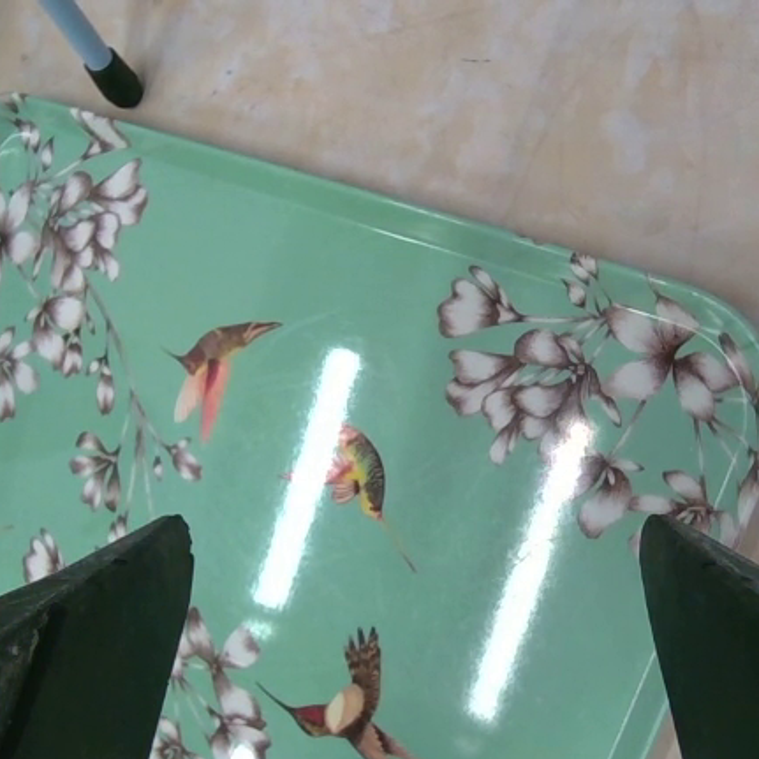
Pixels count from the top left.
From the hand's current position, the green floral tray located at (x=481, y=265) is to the right.
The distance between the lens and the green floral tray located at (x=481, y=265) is 299 millimeters.
